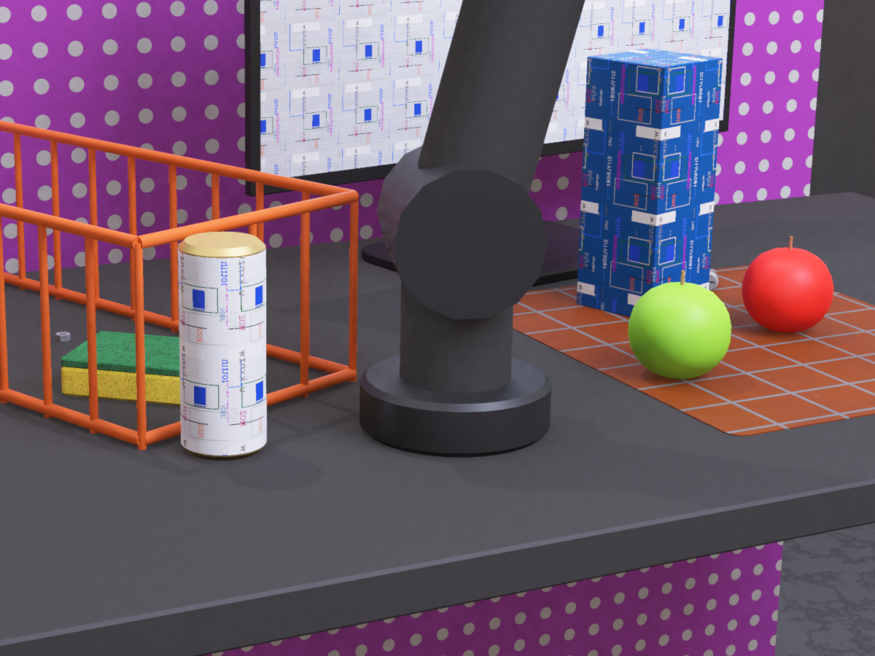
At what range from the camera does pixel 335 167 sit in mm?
1551

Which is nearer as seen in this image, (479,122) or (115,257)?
(479,122)

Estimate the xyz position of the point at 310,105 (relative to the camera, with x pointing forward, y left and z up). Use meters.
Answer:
(1.521, 0.100, 0.176)

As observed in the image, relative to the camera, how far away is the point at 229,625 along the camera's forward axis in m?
0.99

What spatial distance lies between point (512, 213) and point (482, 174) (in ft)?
0.10

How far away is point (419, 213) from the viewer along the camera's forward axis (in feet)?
3.81

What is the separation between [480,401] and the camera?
1195 mm

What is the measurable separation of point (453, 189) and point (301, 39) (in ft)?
1.27

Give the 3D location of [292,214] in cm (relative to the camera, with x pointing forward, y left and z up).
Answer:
(126.2, 9.5, 7.4)

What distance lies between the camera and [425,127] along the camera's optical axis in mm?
1601

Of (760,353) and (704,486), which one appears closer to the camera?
(704,486)

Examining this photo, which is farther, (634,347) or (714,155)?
(714,155)

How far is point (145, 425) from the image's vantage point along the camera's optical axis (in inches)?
47.12

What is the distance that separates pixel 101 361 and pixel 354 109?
1.193ft

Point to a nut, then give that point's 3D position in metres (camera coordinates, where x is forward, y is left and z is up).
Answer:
(63, 337), at (1.422, 0.276, -0.007)

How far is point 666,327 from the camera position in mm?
1331

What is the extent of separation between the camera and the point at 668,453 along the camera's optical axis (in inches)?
47.85

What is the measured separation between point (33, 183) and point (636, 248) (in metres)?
0.55
